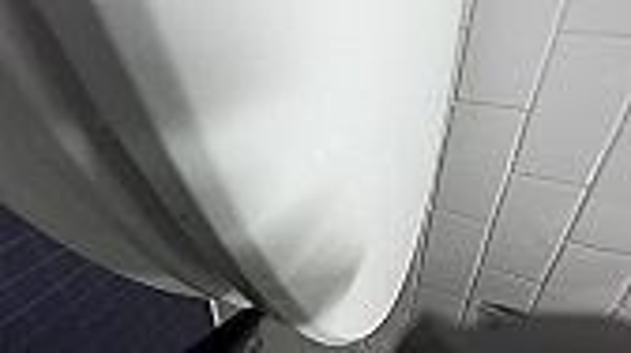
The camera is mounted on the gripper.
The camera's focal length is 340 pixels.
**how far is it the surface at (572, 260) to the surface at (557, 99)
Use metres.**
around 0.213 metres

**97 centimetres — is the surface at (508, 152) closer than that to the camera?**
yep

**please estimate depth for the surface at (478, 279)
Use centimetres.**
around 50.0 centimetres

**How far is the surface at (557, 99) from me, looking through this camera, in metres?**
around 0.360 metres

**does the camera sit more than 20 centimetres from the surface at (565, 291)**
yep

